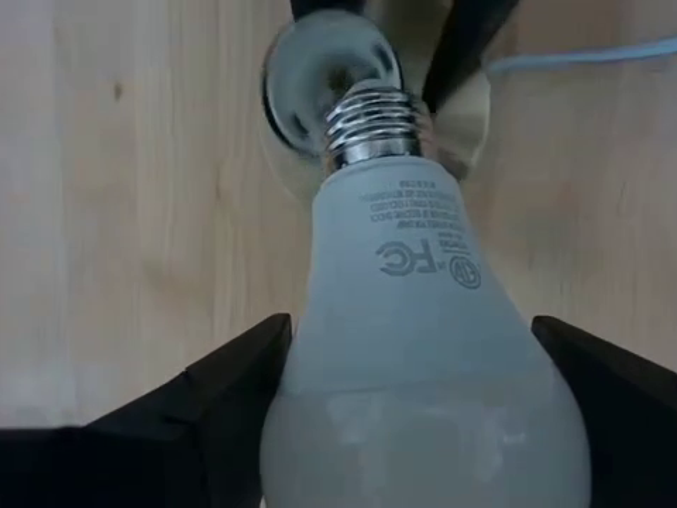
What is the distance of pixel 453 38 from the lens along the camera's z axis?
13.6cm

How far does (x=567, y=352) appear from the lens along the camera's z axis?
85mm

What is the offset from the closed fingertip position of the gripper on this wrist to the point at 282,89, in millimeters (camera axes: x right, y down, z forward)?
(-36, -73, 42)

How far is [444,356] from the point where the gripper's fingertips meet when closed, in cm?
4.1

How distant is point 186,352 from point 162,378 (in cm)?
2.2

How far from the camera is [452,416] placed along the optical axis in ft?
0.208

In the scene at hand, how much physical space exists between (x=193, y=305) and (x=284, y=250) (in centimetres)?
5.7

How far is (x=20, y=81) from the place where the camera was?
240mm

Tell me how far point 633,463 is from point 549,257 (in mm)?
141

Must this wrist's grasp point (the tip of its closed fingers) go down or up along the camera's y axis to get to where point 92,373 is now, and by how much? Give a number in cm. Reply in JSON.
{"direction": "down", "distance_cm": 4.6}

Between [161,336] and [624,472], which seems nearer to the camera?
[624,472]

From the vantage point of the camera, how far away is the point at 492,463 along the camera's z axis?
6.2 cm

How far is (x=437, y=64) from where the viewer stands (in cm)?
14.5

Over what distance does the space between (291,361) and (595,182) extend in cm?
16.7

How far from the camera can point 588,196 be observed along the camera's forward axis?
189mm

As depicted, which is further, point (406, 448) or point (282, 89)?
point (282, 89)

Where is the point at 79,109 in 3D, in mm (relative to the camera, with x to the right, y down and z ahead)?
(-128, -72, 236)

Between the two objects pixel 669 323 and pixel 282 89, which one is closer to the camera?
pixel 282 89

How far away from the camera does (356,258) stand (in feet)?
0.272

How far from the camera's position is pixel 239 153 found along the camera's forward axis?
0.221 m

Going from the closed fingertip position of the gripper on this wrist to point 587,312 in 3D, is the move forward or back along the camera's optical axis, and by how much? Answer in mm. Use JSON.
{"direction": "forward", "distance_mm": 88}

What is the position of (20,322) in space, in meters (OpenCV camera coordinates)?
(-0.175, 0.038, 0.264)

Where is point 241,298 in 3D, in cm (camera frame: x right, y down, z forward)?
(-4.8, 2.2, 23.2)

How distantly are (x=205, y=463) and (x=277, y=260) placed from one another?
0.165 meters

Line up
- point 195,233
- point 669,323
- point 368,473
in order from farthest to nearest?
point 195,233 > point 669,323 > point 368,473

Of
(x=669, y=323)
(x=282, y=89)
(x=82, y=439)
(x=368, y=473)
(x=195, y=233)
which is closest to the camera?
(x=82, y=439)

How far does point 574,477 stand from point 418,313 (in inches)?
1.31
